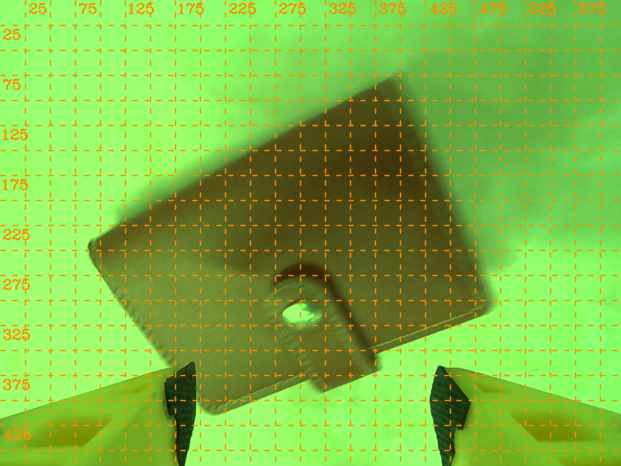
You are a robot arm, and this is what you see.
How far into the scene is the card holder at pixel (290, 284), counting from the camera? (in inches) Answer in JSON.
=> {"value_in": 4.6}
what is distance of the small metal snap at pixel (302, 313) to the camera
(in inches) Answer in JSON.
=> {"value_in": 4.6}
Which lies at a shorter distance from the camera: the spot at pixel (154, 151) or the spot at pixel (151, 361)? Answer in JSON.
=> {"value": "spot at pixel (154, 151)"}
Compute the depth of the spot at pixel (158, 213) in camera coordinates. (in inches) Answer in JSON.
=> {"value_in": 4.6}
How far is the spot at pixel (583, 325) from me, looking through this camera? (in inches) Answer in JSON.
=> {"value_in": 5.3}
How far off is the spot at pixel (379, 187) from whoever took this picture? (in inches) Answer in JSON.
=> {"value_in": 4.3}
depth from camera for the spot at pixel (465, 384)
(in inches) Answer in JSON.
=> {"value_in": 3.1}
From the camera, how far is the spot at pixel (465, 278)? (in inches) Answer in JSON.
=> {"value_in": 4.5}
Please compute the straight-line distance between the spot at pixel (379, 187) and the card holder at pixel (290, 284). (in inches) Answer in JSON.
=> {"value_in": 1.5}
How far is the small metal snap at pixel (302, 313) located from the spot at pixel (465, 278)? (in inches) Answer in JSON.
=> {"value_in": 1.9}
